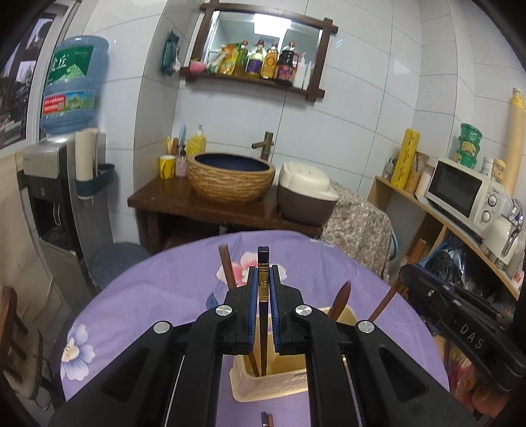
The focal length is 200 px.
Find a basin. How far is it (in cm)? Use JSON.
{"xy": [231, 177], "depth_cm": 69.5}
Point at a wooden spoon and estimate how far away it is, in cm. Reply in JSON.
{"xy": [340, 299], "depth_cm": 20.3}
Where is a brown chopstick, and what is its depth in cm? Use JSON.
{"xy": [227, 266], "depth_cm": 16.2}
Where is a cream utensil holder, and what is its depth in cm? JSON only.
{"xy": [279, 381], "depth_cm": 15.0}
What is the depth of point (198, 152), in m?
0.888
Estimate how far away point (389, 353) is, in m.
0.046
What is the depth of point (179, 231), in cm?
96.8
